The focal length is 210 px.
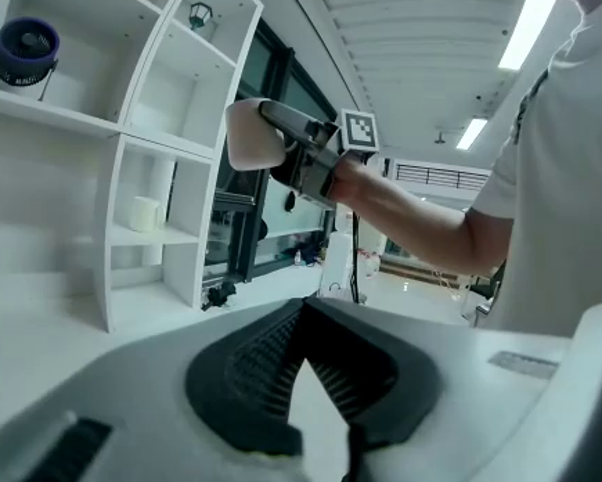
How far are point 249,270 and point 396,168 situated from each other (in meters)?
4.86

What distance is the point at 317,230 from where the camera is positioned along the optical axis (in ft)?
10.25

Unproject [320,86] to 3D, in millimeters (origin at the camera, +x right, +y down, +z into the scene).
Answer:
(261, -1917, 2158)

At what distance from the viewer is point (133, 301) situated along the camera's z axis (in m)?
0.57

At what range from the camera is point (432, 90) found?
199.6 centimetres

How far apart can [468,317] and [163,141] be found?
138.43 inches

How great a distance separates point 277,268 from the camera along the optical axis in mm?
2321

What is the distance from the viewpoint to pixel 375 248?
3.91 meters

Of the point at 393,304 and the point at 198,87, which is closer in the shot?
the point at 198,87

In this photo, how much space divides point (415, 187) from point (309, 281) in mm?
4255

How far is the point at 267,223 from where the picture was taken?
2036 mm

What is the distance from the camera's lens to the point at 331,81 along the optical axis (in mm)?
2014

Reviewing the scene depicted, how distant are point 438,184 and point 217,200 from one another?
5333 millimetres

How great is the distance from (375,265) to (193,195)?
320.8 cm

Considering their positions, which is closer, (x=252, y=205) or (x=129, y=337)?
(x=129, y=337)

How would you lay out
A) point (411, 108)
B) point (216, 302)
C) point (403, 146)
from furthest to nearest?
point (403, 146)
point (411, 108)
point (216, 302)

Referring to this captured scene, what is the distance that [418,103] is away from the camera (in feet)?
7.82

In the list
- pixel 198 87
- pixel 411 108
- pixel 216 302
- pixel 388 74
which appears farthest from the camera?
pixel 411 108

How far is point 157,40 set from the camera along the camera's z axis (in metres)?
0.29

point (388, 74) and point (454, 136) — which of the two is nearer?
point (388, 74)

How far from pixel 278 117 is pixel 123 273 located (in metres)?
0.74

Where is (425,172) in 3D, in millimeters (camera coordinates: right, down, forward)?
(3224, -1648, 4716)

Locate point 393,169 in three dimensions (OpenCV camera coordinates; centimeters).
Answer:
(248.1, -181.6, 504.5)
